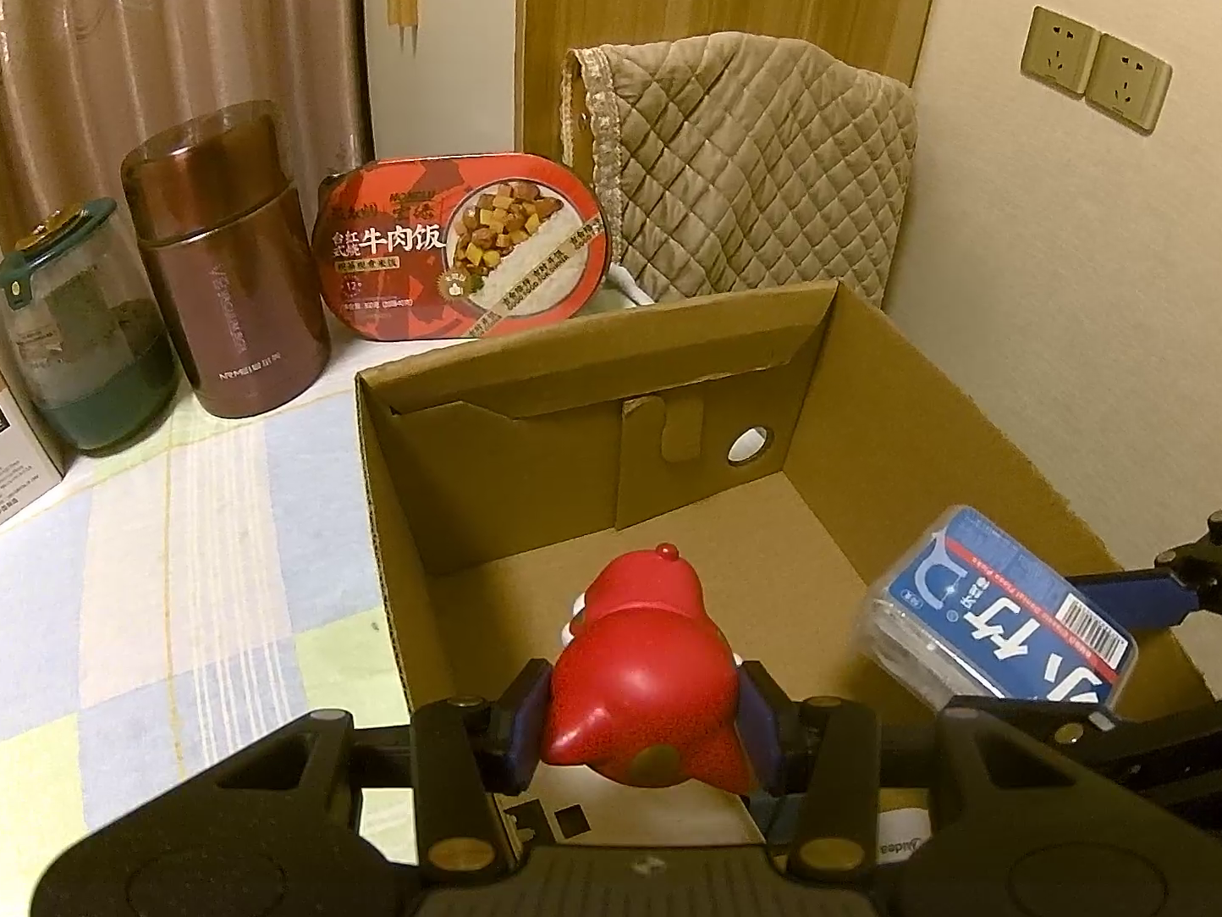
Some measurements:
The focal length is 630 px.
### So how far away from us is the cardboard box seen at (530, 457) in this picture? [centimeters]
26.5

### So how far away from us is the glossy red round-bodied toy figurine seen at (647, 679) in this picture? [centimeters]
13.0

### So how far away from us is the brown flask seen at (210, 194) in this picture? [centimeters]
25.8

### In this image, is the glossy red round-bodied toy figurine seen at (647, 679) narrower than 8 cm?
Yep

